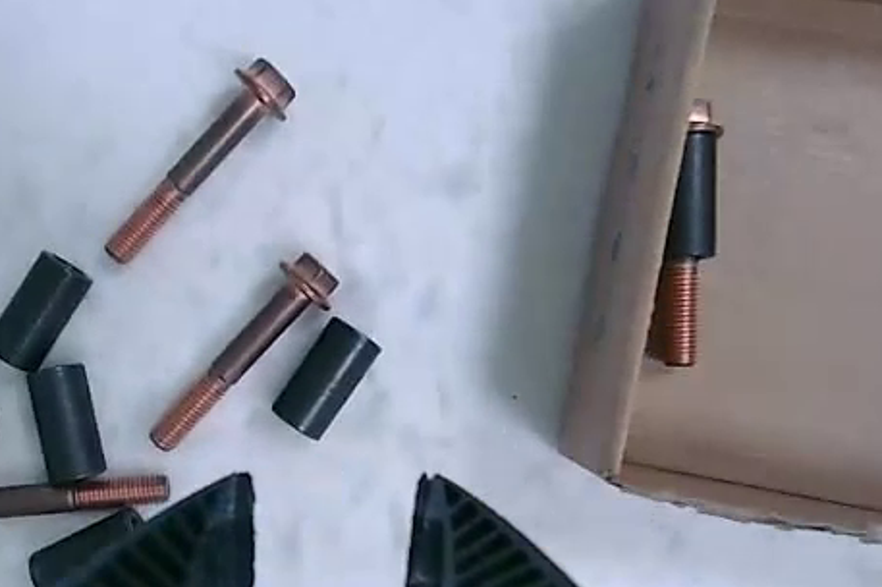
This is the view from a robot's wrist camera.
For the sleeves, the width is 1.7 cm.
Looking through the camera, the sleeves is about 26.2 cm away.
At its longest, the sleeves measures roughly 3.6 cm.
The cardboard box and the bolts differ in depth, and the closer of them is the cardboard box.
